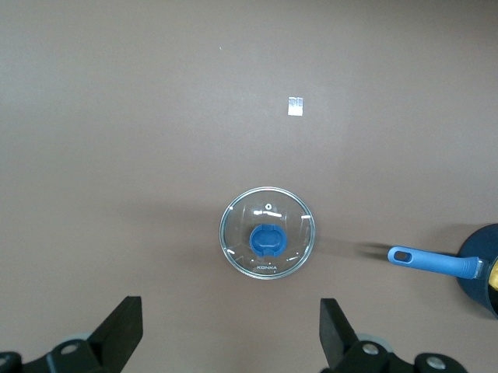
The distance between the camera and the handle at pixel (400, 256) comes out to 0.472 meters.
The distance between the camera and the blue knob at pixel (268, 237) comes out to 0.506 meters.
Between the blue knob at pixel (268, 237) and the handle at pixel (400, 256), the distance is 0.210 meters.
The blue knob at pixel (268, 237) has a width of 0.061 meters.
